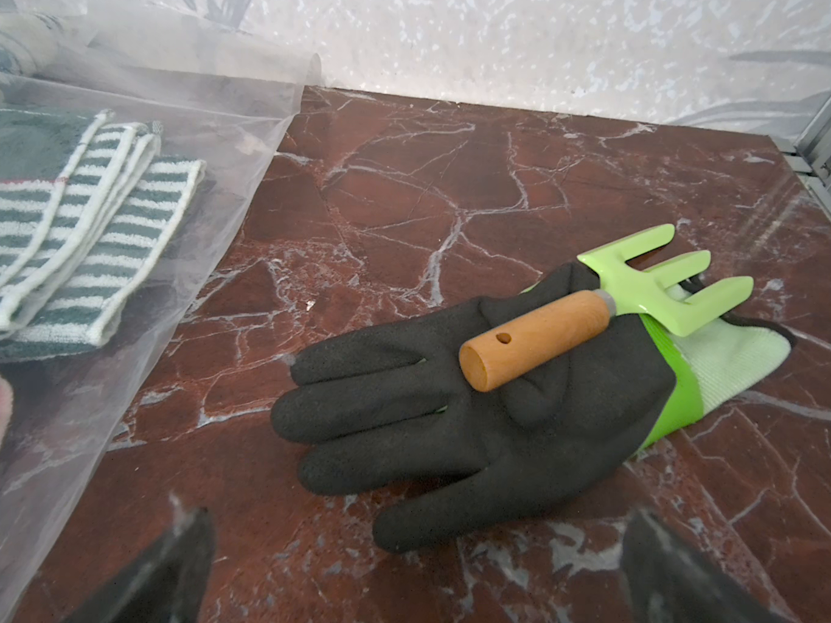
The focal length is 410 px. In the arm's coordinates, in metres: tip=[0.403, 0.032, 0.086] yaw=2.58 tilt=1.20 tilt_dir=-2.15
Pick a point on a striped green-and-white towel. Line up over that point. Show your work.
Striped green-and-white towel: pixel (13, 215)
Spot straight below the gripper: (413, 587)
Offset right in the picture ≈ -0.225 m
Offset up in the picture ≈ 0.155 m
Picture right, in the arm's axes = (cos(yaw), sin(yaw)) = (cos(2.58), sin(2.58)) = (-0.846, 0.533)
Picture up, in the arm's axes = (-sin(yaw), cos(yaw)) = (-0.533, -0.846)
Move = offset right × picture right + offset up × picture up = -0.225 × (-0.846, 0.533) + 0.155 × (-0.533, -0.846) = (0.108, -0.251) m
New position = tip + move = (0.403, 0.032) + (0.108, -0.251) = (0.511, -0.219) m
Length of the move = √(0.108² + (-0.251)²) = 0.273 m
Lined up before the move (within 0.02 m)? 0.273 ≥ 0.02, so no
